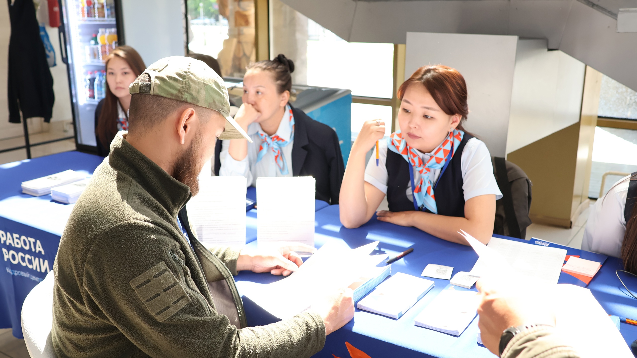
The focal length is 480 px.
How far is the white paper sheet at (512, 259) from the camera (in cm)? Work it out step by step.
Edges: (460, 233), (566, 254)
True span ≈ 38.2 cm
Apparent span = sqrt((566 - 460)^2 + (254 - 233)^2) = 108 px
Depth = focal length * true span / apparent span = 480 * 38.2 / 108 = 169.8 cm
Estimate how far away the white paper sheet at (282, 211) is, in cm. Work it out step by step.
Edges: (285, 176), (286, 241)
True span ≈ 24.6 cm
Apparent span = sqrt((286 - 285)^2 + (241 - 176)^2) = 65 px
Depth = focal length * true span / apparent span = 480 * 24.6 / 65 = 181.7 cm
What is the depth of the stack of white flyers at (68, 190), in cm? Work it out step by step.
Edges: (50, 192), (90, 180)
True span ≈ 20.0 cm
Apparent span = sqrt((90 - 50)^2 + (192 - 180)^2) = 42 px
Depth = focal length * true span / apparent span = 480 * 20.0 / 42 = 228.6 cm
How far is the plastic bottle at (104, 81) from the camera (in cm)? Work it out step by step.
Edges: (103, 70), (103, 96)
True span ≈ 28.7 cm
Apparent span = 96 - 70 = 26 px
Depth = focal length * true span / apparent span = 480 * 28.7 / 26 = 529.8 cm
